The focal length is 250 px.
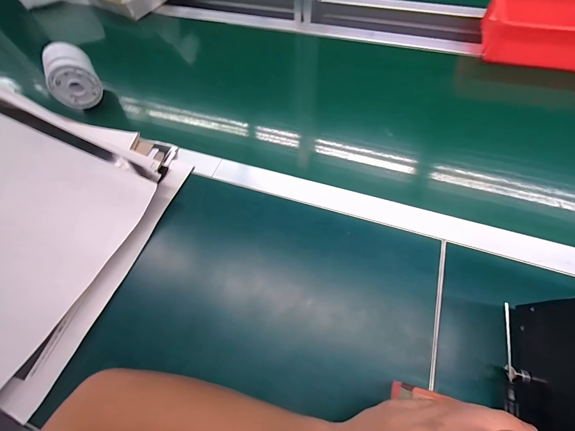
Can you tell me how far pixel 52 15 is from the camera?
0.744 m

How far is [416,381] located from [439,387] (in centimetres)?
2.4

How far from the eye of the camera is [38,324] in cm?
27.4

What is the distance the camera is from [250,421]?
0.751 feet

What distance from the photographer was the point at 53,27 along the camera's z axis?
74.1 centimetres

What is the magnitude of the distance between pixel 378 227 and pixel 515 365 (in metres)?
0.195

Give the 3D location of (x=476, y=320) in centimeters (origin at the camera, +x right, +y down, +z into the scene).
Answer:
(21.6, 12.1, 29.1)

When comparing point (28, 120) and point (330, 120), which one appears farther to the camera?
point (330, 120)

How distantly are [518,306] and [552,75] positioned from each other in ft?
2.118

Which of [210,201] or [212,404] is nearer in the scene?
[212,404]

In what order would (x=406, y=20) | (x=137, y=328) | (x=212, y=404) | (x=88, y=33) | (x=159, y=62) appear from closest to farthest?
(x=212, y=404)
(x=137, y=328)
(x=406, y=20)
(x=159, y=62)
(x=88, y=33)

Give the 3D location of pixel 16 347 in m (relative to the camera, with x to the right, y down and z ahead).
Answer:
(-0.280, 0.137, 0.263)

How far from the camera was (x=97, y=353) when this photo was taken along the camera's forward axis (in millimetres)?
296

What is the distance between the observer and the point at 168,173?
16.12 inches

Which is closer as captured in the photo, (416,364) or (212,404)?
(212,404)

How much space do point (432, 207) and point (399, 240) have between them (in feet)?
3.133

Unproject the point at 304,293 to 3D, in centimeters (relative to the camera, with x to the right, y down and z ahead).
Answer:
(2.2, 9.9, 32.2)

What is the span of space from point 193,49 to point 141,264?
0.744 meters

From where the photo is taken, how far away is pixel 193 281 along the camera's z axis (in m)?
0.339

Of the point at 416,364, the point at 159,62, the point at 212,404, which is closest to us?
the point at 212,404

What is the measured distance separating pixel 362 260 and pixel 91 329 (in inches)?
13.57

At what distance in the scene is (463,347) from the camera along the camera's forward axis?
283mm

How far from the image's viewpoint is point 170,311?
0.323 meters
